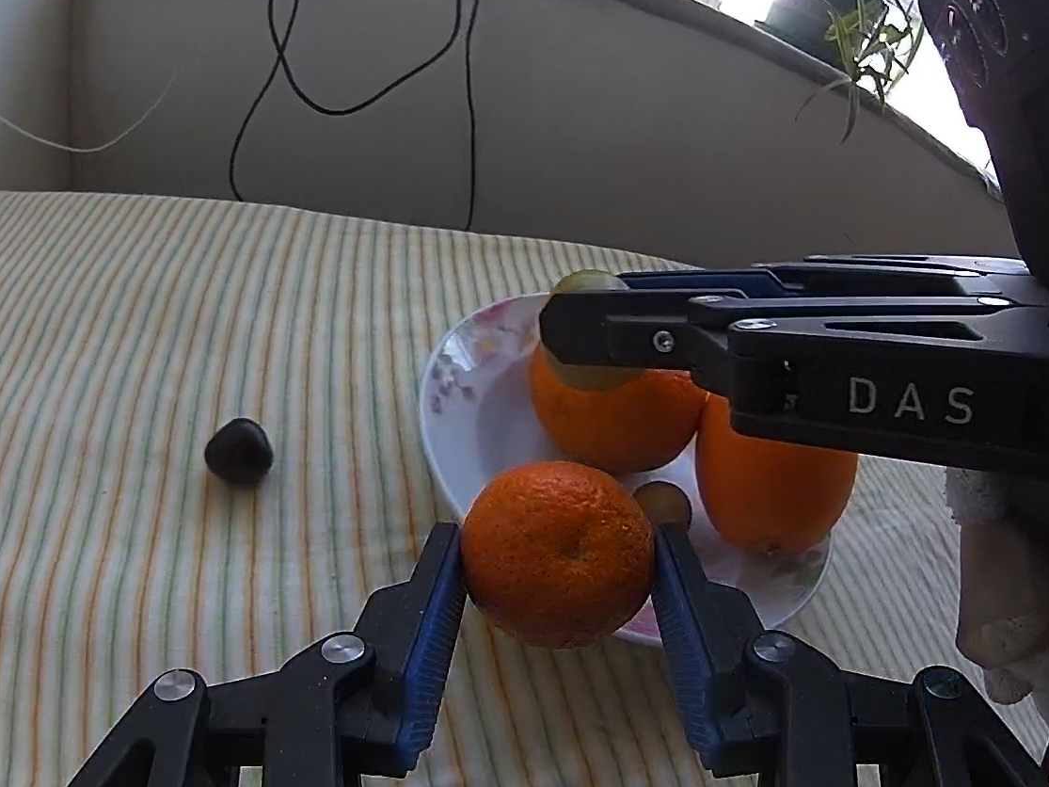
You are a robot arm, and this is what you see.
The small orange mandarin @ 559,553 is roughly 3.7 cm across.
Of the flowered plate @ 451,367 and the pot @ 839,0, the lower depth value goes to the flowered plate.
